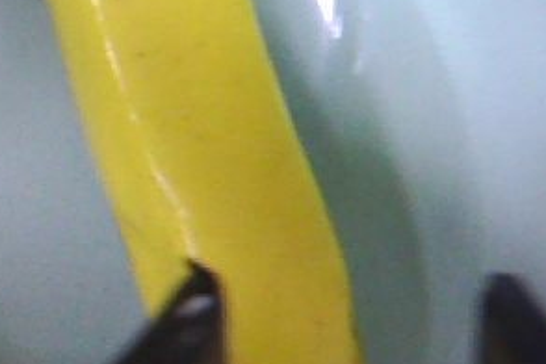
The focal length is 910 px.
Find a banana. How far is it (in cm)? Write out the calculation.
Location: (203, 166)
Opposite edges: (79, 103), (267, 51)
Size in pixels = √((267 - 79)² + (103 - 51)²) = 195 px
True size ≈ 3.9 cm
Distance from the camera = focal length · true size / size in pixels = 910 · 3.9 / 195 = 18.2 cm
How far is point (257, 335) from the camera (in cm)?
15.8
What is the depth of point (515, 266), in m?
0.190
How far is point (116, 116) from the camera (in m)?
0.171
